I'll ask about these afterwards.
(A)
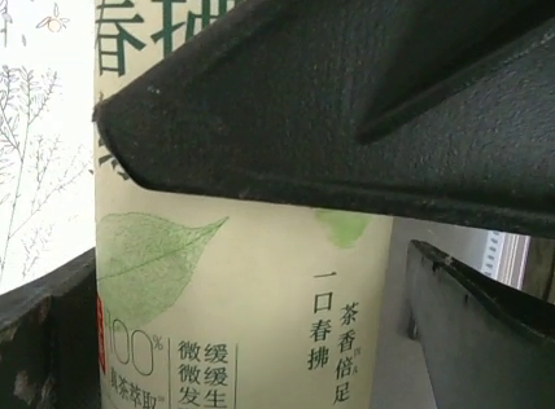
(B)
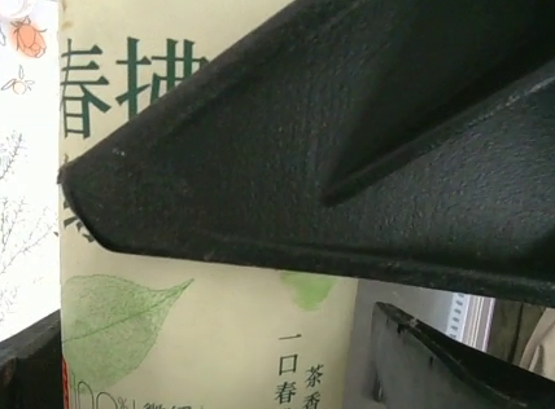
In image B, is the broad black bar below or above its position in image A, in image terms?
Below.
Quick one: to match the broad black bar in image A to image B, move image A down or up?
Down.
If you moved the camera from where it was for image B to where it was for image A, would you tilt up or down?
Down.
